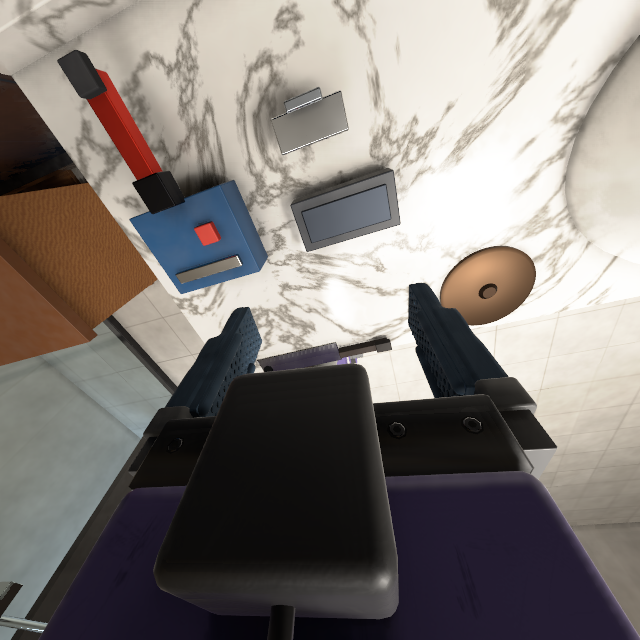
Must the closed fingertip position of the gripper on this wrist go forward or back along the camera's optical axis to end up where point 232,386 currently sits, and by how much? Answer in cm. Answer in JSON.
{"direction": "back", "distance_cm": 10.2}

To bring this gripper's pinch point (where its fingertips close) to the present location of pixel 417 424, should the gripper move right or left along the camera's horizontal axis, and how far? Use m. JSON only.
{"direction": "right", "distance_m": 0.019}

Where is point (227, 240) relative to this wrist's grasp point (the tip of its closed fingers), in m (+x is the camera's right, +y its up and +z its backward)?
(-0.134, 0.107, -0.195)

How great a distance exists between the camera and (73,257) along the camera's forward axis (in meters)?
0.905

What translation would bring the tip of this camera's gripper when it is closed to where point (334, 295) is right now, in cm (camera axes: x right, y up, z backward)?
(2.1, 4.1, -30.5)

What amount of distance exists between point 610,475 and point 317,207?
3.558m

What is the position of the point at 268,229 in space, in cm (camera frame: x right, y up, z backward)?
(-8.1, 14.2, -40.2)

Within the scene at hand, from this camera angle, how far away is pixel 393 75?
0.297m

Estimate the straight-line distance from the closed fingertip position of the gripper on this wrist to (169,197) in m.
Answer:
0.272

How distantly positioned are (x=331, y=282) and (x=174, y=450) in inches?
15.63

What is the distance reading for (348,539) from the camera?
0.102 ft

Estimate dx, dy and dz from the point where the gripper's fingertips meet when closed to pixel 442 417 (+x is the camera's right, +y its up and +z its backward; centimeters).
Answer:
(2.5, -2.8, 9.3)

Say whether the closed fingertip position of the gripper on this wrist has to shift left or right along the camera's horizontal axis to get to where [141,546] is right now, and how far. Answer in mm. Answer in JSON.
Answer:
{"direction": "left", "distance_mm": 42}

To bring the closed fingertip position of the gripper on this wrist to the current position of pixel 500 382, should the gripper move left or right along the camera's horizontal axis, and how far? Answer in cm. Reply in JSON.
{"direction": "right", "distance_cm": 5.0}

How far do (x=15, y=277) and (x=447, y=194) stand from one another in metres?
1.133

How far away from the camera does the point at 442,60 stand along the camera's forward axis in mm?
289

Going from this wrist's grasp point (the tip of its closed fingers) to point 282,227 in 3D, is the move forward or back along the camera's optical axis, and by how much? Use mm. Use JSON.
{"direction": "forward", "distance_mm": 241}

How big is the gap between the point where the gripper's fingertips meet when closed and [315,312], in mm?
328

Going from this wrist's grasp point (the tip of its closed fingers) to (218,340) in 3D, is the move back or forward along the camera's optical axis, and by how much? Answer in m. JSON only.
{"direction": "back", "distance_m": 0.029}

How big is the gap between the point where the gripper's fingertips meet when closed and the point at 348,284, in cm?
30.1
